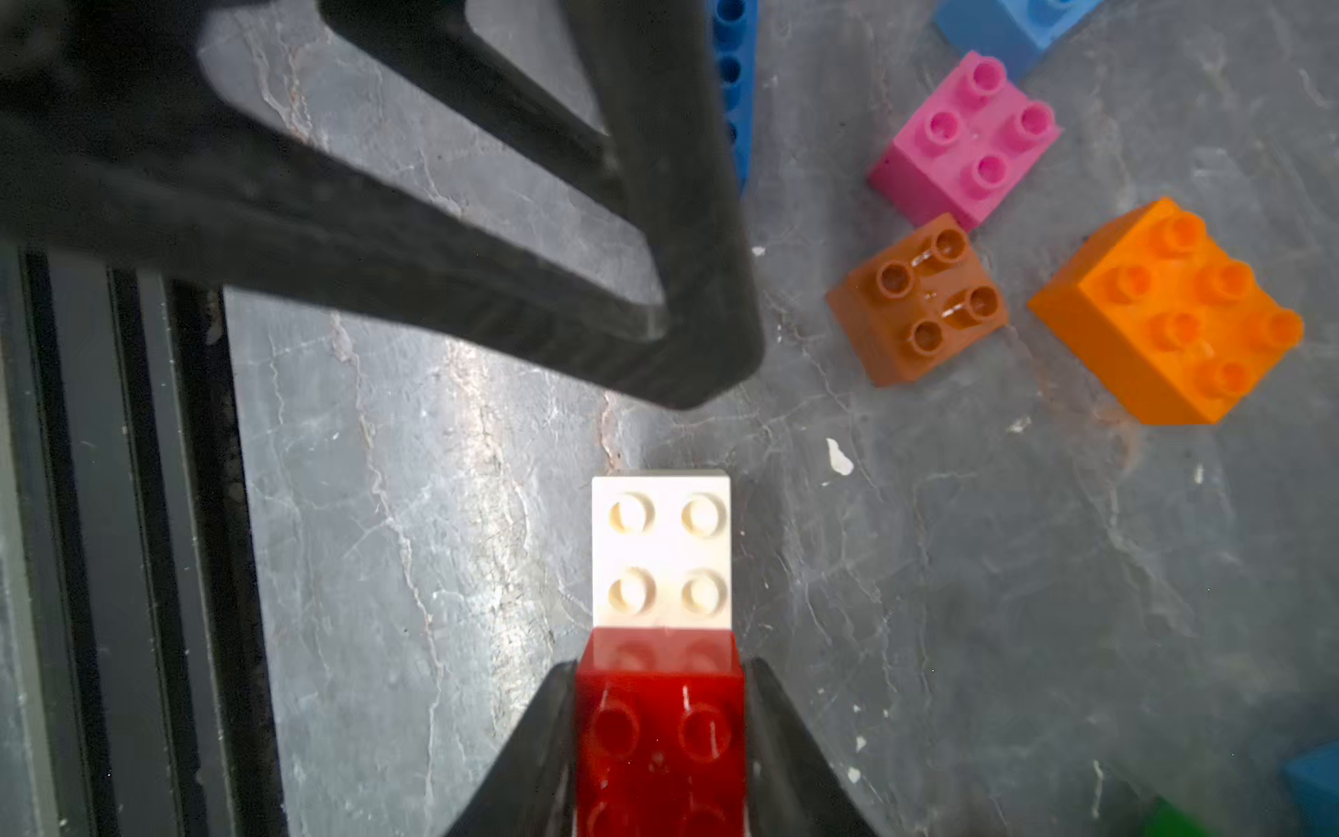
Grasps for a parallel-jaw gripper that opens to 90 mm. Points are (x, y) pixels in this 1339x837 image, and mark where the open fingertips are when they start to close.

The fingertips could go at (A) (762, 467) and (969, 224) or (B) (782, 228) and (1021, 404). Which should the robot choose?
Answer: B

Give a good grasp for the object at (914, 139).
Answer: [[835, 206], [1008, 268]]

